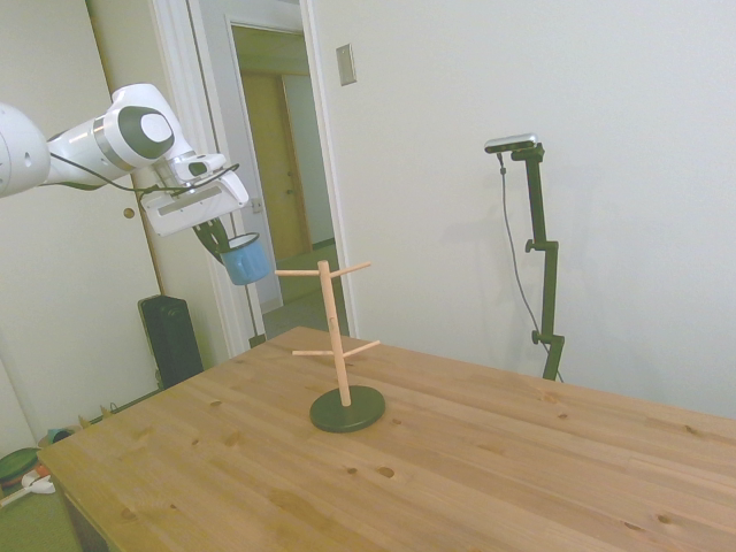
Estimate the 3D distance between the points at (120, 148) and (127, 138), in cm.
2.1
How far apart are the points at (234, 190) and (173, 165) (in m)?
0.110
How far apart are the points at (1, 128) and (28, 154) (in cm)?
3.5
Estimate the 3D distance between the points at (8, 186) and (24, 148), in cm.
4.6
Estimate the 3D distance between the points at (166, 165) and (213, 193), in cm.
9.0
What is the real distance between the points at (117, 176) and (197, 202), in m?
0.137
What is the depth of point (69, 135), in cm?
71.3
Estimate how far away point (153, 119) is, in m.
0.731
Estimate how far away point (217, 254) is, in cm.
89.5
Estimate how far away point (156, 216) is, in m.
0.868
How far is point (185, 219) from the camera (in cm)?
86.2
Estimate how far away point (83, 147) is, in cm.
70.3
